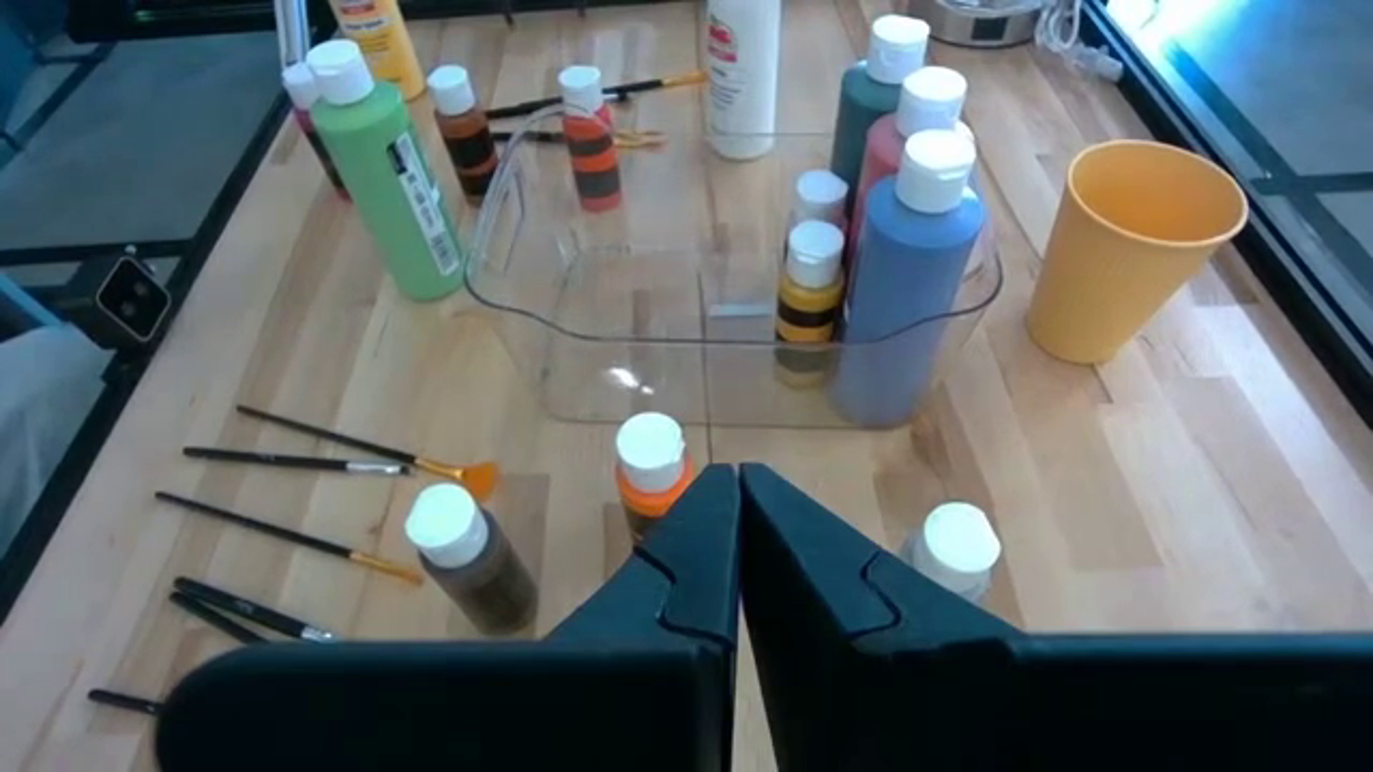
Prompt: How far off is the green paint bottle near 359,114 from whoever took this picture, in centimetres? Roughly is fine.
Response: 37 cm

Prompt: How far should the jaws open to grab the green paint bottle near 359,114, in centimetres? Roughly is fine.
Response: 5 cm

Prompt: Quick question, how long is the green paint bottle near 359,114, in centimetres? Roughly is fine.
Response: 16 cm

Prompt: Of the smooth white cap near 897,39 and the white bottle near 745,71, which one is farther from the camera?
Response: the white bottle

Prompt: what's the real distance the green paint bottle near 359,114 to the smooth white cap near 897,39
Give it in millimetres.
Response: 277 mm

